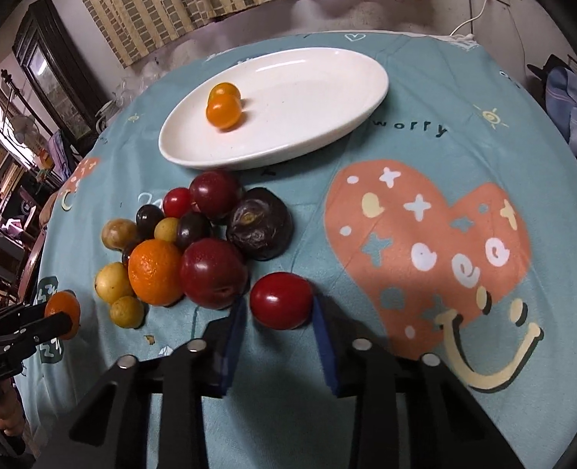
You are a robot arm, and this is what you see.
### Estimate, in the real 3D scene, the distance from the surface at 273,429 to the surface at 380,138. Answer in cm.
21.9 cm.

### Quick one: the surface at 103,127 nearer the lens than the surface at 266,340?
No.

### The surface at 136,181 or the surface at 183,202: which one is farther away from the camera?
The surface at 136,181.

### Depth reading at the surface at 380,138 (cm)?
17.5 cm.

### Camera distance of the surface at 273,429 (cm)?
9.3 cm.

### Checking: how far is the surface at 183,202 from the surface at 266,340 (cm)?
11.9 cm.

